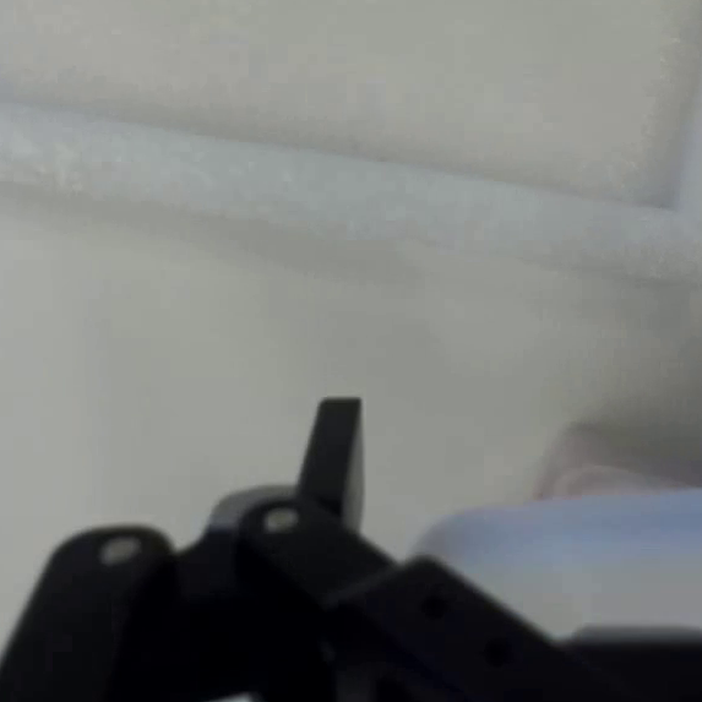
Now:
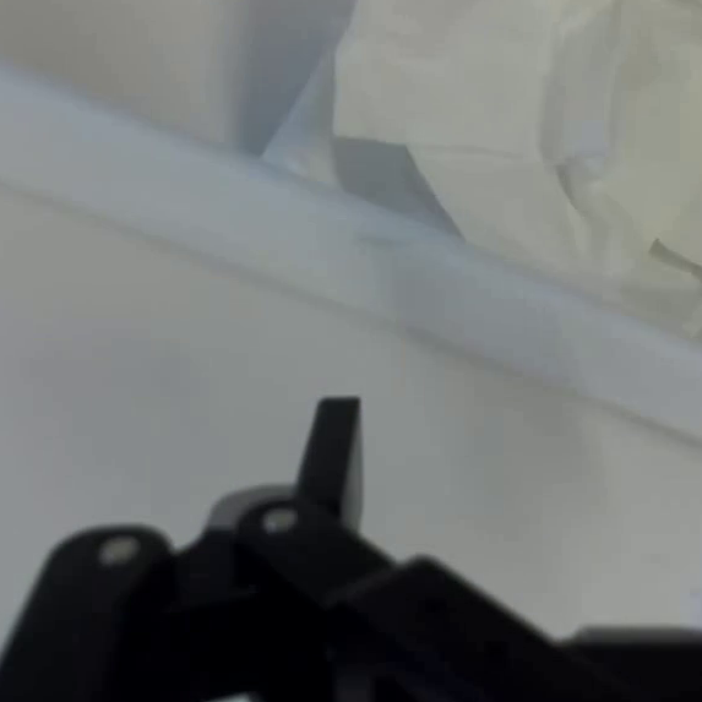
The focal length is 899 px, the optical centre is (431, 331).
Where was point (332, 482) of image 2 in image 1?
on the gripper
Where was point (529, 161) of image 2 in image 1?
out of view
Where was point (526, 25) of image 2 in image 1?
out of view
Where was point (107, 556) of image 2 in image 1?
on the gripper
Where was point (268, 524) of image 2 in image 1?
on the gripper
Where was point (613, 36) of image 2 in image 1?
out of view
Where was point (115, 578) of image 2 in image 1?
on the gripper
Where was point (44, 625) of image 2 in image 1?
on the gripper
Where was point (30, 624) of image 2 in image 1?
on the gripper
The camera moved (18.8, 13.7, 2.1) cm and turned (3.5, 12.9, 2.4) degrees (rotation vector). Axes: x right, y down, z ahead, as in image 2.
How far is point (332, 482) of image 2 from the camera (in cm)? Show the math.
Match in image 1: it moves with the camera, so can't triangulate
Estimated depth ≈ 12.7 cm
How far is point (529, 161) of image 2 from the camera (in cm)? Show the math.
Match in image 1: out of view, so can't triangulate
Estimated depth ≈ 30.6 cm
